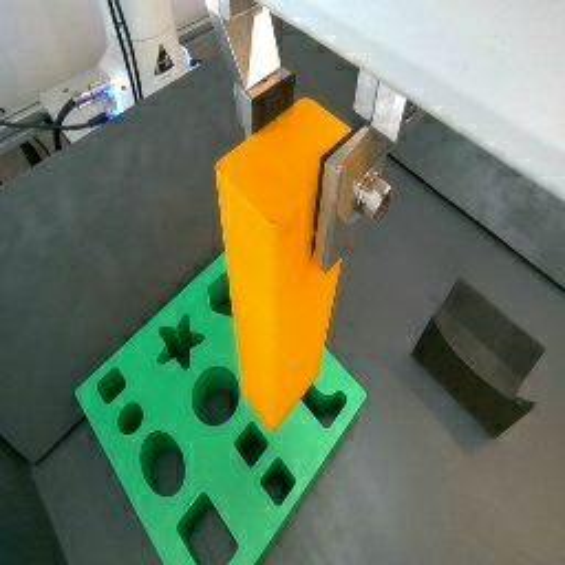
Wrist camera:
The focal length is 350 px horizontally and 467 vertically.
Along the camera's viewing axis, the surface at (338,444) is 38.9 cm out.
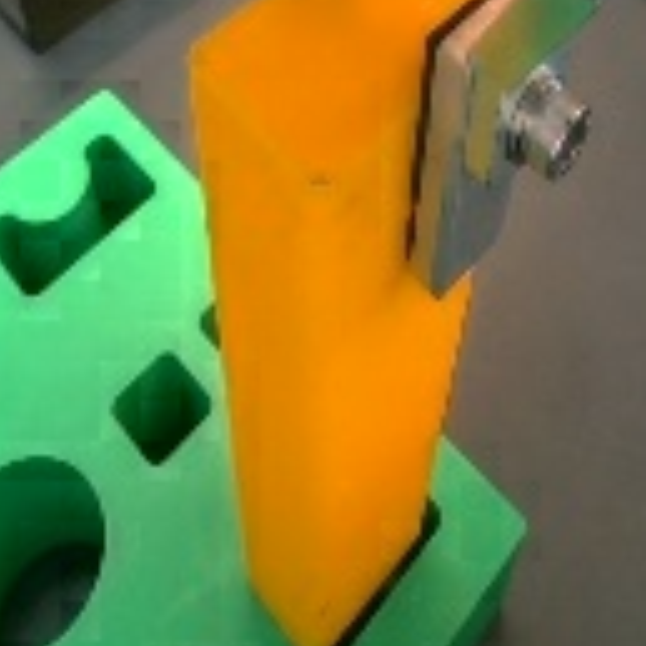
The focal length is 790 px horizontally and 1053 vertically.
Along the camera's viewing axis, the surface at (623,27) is 44.4 cm out.
